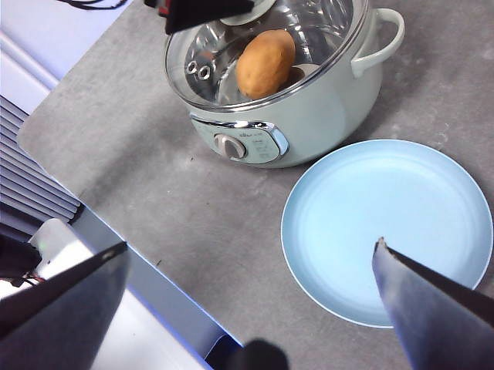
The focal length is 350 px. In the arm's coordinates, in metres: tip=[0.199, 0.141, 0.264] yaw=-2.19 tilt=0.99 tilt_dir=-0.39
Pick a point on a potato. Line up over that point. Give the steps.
Potato: pixel (265, 62)
Going straight down, the gripper lands at: (338, 348)
Error right in the picture ≈ -0.032 m
Error up in the picture ≈ 0.298 m
Picture right, in the arm's axes = (cos(yaw), sin(yaw)) = (cos(-2.19), sin(-2.19)) = (-0.580, -0.814)
Picture up, in the arm's axes = (-sin(yaw), cos(yaw)) = (0.814, -0.580)
Move = error right × picture right + error up × picture up = -0.032 × (-0.580, -0.814) + 0.298 × (0.814, -0.580) = (0.261, -0.147) m
Target = tip + move = (0.199, 0.141) + (0.261, -0.147) = (0.460, -0.006) m
Length of the move = √(0.261² + (-0.147)²) = 0.300 m
Lined up before moving (within 0.02 m)? 0.300 ≥ 0.02, so no
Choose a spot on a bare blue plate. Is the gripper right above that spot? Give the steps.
Bare blue plate: pixel (387, 230)
Going straight down, the gripper lands at: (338, 348)
Error right in the picture ≈ 0.068 m
Error up in the picture ≈ 0.108 m
Picture right, in the arm's axes = (cos(yaw), sin(yaw)) = (cos(-2.19), sin(-2.19)) = (-0.580, -0.814)
Picture up, in the arm's axes = (-sin(yaw), cos(yaw)) = (0.814, -0.580)
Move = error right × picture right + error up × picture up = 0.068 × (-0.580, -0.814) + 0.108 × (0.814, -0.580) = (0.048, -0.118) m
Target = tip + move = (0.199, 0.141) + (0.048, -0.118) = (0.247, 0.023) m
Length of the move = √(0.048² + (-0.118)²) = 0.127 m
Lined up (within 0.02 m)? 0.127 ≥ 0.02, so no
